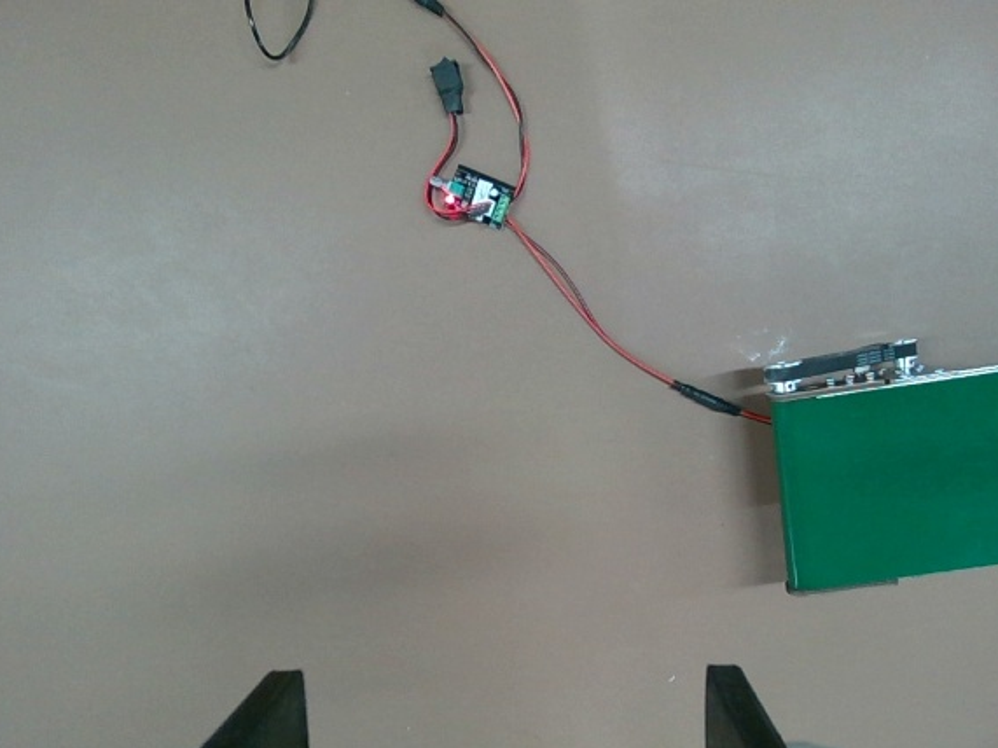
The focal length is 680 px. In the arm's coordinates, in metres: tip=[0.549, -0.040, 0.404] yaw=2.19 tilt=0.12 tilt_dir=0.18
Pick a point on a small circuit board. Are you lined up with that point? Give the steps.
Small circuit board: at (479, 193)
Spot straight below the gripper: (565, 405)
Offset right in the image ≈ -0.064 m
Offset up in the image ≈ 0.170 m
Image right, in the arm's axes = (cos(yaw), sin(yaw)) = (cos(2.19), sin(2.19)) = (-0.580, 0.814)
Image up, in the arm's axes = (-sin(yaw), cos(yaw)) = (-0.814, -0.580)
Move = offset right × image right + offset up × image up = -0.064 × (-0.580, 0.814) + 0.170 × (-0.814, -0.580) = (-0.101, -0.151) m
New position = tip + move = (0.549, -0.040) + (-0.101, -0.151) = (0.448, -0.191) m
Distance to move = √((-0.101)² + (-0.151)²) = 0.182 m
Lined up (within 0.02 m)? 0.182 ≥ 0.02, so no
